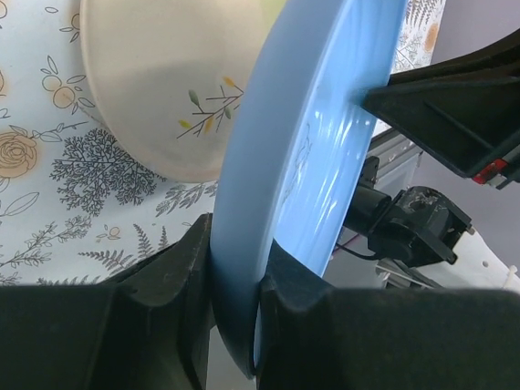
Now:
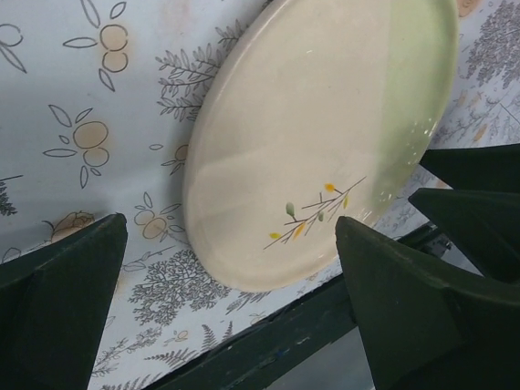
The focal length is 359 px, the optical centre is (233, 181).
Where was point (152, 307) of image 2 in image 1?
[76, 190]
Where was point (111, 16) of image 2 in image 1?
out of view
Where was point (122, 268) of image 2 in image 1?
[38, 136]
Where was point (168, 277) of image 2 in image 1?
[87, 157]
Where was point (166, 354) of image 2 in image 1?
[101, 253]
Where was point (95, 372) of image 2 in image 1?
[27, 258]
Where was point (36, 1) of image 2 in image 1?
out of view
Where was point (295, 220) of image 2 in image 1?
[202, 112]
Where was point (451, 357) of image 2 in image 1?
on the gripper
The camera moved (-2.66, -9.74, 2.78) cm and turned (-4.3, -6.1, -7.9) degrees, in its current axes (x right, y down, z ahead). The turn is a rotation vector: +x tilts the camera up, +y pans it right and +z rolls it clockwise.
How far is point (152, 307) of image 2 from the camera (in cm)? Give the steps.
Same point in image 1: (76, 190)
Lens distortion: small
Corrected for the turn = (76, 190) rotated by (4.3, 6.1, 7.9) degrees = (121, 145)
Disparity in y = 145 - 307 = -162 px
Pixels from centre = 145 - 181 = -36 px
Depth = (focal length * move down - pixels from centre * move ahead) / disparity = (359 * (-9.74) - (-36) * 2.78) / (-162) = (-3496.66 - (-100.08)) / (-162) = -3396.58 / (-162) = 21.0 cm
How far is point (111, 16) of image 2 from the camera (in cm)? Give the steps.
Same point in image 1: out of view, so can't triangulate
Depth by eye: about 11.9 cm
